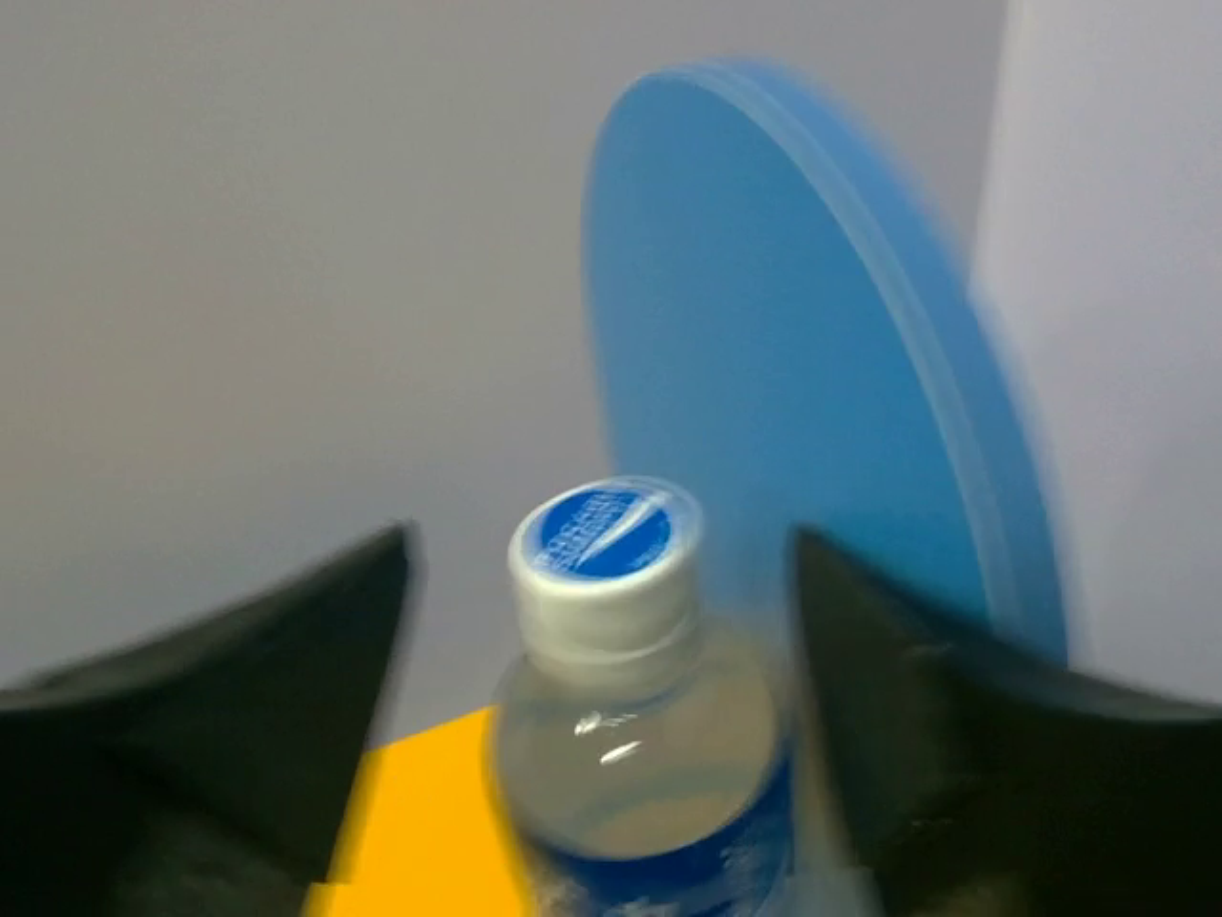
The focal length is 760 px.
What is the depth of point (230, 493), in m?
0.41
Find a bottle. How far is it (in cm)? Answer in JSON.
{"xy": [642, 725], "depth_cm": 12.7}
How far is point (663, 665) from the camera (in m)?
0.12
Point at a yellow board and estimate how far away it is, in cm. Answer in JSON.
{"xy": [426, 849], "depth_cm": 29.6}
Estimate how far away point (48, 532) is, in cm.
38.4
